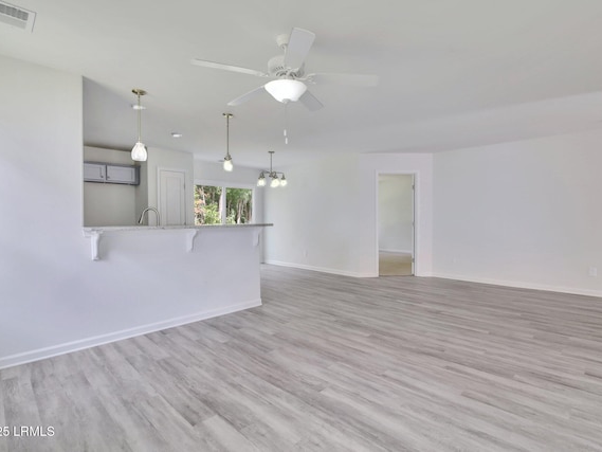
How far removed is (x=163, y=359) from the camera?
2.80 metres

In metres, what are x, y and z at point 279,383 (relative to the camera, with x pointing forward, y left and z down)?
(2.37, 0.16, 1.18)

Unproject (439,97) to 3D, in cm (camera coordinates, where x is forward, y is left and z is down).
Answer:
(344, -153, -141)

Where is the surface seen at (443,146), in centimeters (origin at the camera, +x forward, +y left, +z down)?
(583, -267, -148)

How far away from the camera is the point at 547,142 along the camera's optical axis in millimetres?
5112

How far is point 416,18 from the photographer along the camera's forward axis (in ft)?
6.86

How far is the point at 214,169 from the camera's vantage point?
25.6 ft

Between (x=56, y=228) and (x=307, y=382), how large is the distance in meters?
2.61

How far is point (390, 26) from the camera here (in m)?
2.19

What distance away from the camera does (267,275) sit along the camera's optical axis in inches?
270

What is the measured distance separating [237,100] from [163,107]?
1.73 metres

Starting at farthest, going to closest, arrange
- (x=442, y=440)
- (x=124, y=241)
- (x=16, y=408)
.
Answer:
(x=124, y=241) → (x=16, y=408) → (x=442, y=440)

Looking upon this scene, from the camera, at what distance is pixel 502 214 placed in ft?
18.4

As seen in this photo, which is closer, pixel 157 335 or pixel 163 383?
pixel 163 383

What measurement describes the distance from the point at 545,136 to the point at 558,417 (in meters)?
4.77

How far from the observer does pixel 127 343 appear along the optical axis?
3162mm

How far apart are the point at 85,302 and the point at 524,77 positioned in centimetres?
467

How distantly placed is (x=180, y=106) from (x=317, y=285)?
12.1 ft

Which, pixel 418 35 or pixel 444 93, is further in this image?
pixel 444 93

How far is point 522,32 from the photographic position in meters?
2.22

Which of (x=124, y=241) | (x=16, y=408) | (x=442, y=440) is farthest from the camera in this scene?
(x=124, y=241)

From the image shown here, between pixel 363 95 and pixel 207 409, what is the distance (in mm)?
3177
